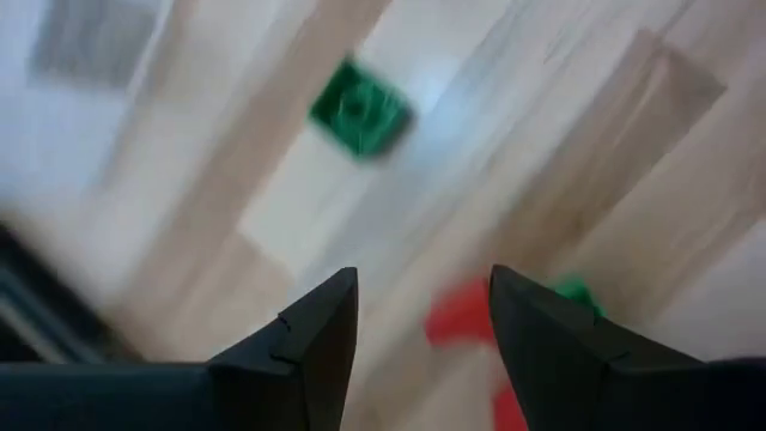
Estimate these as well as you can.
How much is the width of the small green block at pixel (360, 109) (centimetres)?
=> Roughly 3.9 cm.
